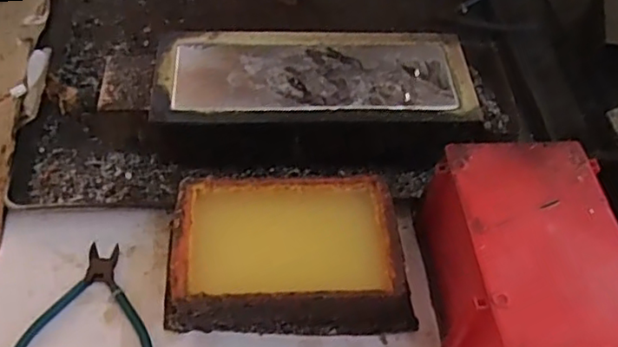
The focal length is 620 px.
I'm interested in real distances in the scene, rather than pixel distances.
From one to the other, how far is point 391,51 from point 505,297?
32.6cm

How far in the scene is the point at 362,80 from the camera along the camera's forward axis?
662 mm

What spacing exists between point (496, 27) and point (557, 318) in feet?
1.60

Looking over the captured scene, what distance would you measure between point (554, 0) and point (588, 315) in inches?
24.49

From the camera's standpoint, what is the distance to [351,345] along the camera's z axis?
0.56 meters

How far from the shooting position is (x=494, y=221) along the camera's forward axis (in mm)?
517

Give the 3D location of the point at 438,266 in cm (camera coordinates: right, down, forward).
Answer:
(12.6, 9.0, 59.8)

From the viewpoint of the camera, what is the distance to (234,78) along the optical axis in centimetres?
65.9

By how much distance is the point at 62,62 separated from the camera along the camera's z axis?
781mm

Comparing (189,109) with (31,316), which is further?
(189,109)

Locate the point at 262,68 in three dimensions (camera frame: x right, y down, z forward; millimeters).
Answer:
(-50, -114, 669)

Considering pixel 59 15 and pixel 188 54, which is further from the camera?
pixel 59 15

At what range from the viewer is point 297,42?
0.70 meters

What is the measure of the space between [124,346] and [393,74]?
386 mm

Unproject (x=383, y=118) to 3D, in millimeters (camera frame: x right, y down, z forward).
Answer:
(76, -56, 633)

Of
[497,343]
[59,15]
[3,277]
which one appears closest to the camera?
[497,343]

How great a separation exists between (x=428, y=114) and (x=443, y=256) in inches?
5.90

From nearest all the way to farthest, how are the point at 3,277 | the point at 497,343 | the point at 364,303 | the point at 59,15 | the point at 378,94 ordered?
1. the point at 497,343
2. the point at 364,303
3. the point at 3,277
4. the point at 378,94
5. the point at 59,15

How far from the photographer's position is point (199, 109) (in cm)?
62.7

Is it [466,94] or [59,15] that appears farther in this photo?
[59,15]

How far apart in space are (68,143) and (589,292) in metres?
0.55

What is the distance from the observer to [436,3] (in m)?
0.88

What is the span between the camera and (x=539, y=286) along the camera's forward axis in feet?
1.57
